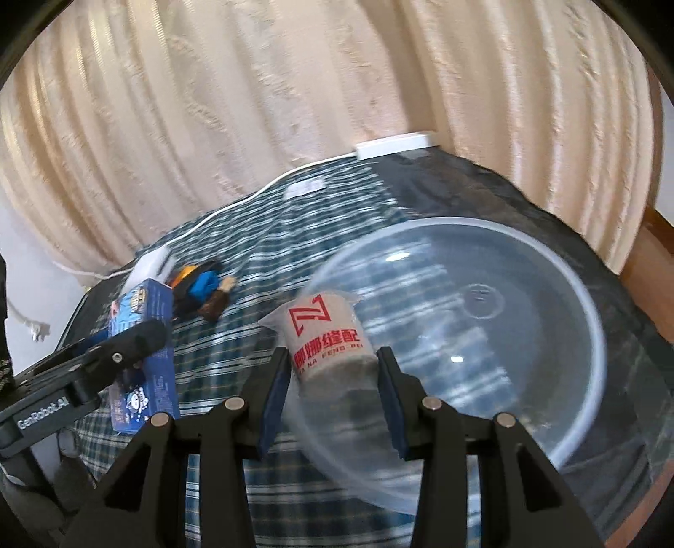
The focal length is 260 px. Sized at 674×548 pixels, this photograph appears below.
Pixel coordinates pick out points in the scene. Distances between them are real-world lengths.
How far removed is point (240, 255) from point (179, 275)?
0.095 metres

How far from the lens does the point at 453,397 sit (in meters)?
0.140

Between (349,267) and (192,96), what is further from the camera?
(192,96)

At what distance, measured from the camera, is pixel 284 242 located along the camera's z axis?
0.338 m

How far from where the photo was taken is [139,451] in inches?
1.84

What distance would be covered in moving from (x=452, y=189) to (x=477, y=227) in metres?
0.149

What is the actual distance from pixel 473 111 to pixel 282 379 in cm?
61.3

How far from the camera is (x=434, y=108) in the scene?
39.8 centimetres

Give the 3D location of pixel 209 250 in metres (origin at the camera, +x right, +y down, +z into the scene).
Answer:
(-0.212, -0.066, 0.408)

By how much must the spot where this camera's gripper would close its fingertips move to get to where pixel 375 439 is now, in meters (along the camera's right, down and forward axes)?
(0.025, 0.056, 0.009)

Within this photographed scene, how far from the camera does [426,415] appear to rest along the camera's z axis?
6.9 centimetres

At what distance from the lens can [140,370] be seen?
0.112 metres

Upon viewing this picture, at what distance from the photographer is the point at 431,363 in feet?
0.532

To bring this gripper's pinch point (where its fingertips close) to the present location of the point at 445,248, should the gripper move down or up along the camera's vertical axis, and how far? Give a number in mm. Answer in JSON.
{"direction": "up", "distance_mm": 73}

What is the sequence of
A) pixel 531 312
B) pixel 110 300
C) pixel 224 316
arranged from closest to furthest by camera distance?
pixel 531 312, pixel 224 316, pixel 110 300

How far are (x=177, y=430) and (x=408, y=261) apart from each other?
8.88 inches

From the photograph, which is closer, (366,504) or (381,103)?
(366,504)

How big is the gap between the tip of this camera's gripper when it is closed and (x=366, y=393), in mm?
52

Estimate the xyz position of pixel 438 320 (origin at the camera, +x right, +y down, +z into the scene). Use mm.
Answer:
(81, 24, 186)

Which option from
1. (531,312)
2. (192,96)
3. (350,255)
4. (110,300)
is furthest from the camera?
(110,300)

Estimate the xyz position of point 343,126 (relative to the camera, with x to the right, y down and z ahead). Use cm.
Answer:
(2.4, -34.4, 47.3)

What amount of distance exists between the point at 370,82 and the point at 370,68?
3.4cm

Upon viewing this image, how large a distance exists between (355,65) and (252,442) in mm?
587

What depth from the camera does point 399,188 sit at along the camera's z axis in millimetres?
354

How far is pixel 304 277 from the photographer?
0.267 metres

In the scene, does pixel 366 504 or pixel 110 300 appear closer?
pixel 366 504

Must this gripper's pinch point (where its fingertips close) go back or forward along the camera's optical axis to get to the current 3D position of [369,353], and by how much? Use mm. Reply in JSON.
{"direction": "back", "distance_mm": 27}
